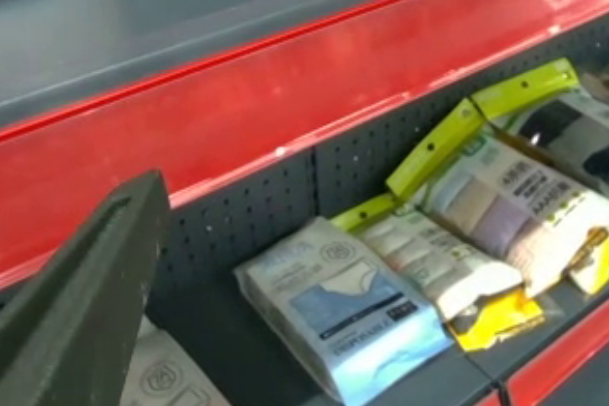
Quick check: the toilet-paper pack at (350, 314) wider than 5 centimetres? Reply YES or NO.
YES
